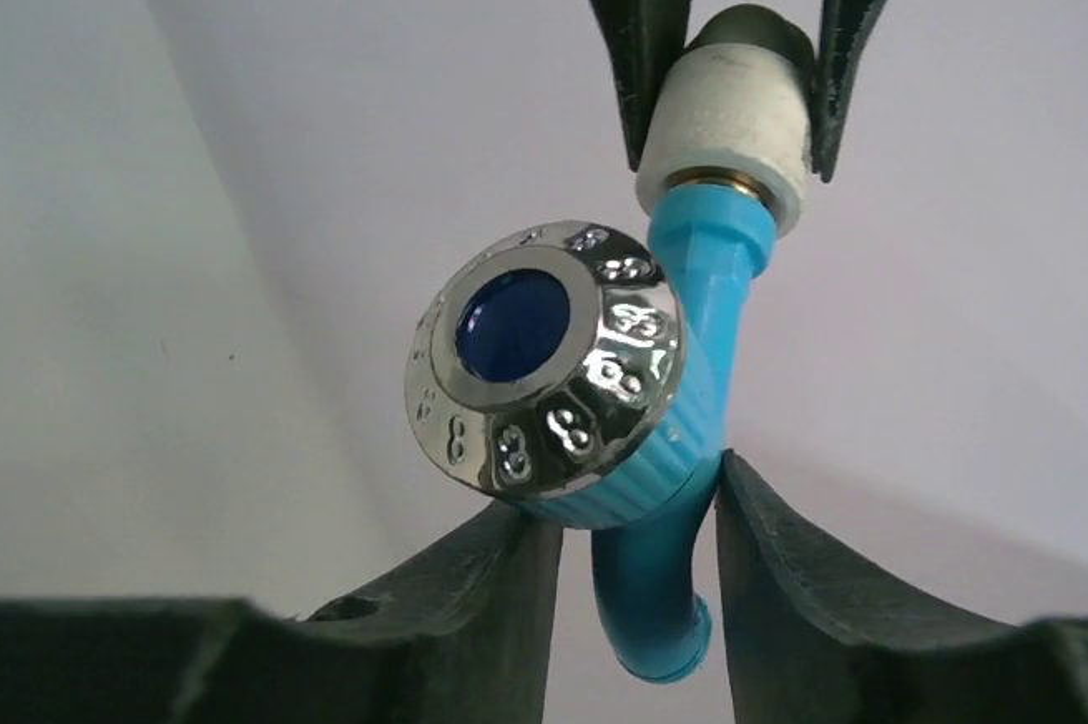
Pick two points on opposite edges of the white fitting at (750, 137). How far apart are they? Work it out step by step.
Real span ≈ 3.4 cm
Opposite edges: (651, 120), (808, 147)
Span in pixels = √((808 - 651)² + (147 - 120)²) = 159 px
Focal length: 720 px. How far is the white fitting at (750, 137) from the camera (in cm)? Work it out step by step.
Depth = focal length × real span / span in pixels = 720 × 3.4 / 159 = 15.4 cm
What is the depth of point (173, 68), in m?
0.617
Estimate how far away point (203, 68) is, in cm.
63.9
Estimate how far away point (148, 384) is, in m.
0.451
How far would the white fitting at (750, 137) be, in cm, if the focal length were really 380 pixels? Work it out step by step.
Depth = focal length × real span / span in pixels = 380 × 3.4 / 159 = 8.1 cm
